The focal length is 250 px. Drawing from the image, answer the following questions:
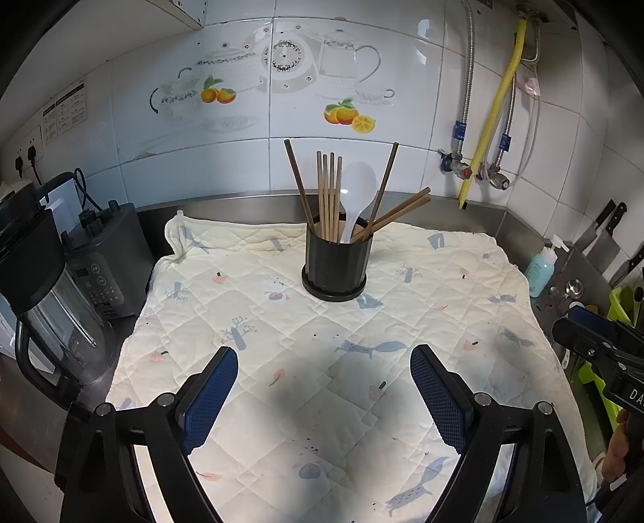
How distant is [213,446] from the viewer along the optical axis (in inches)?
8.53

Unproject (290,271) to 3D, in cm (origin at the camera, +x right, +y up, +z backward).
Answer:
(-6.0, 1.4, -45.6)

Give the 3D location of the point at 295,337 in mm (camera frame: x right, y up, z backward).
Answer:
(-38, -84, -348)

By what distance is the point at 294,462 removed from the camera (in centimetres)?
21.6

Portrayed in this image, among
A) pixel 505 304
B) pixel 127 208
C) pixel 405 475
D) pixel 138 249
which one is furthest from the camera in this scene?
pixel 505 304

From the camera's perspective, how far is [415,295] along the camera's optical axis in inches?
16.80

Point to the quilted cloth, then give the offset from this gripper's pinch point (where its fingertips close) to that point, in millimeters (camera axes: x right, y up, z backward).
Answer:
(282, 330), offset (-58, -40, -225)

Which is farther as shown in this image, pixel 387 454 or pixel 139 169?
pixel 139 169

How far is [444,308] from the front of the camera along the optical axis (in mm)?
405

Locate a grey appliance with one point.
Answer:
(107, 262)

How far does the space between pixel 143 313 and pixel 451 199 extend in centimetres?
69.7

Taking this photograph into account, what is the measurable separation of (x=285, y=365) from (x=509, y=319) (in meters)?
0.423

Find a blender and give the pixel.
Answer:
(44, 298)

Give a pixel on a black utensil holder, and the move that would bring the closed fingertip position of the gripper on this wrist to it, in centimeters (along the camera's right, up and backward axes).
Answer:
(336, 264), offset (2.1, 5.7, -23.1)

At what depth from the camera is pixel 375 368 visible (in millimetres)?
316

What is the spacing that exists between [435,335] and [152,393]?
42.7cm

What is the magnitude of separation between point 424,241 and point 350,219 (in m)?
0.224

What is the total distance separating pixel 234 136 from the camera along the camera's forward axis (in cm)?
38.3

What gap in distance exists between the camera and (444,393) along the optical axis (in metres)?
0.077

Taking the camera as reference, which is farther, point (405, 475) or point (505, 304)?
point (505, 304)

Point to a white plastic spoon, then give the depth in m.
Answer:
(356,193), 0.400 m

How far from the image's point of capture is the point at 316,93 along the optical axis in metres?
0.353
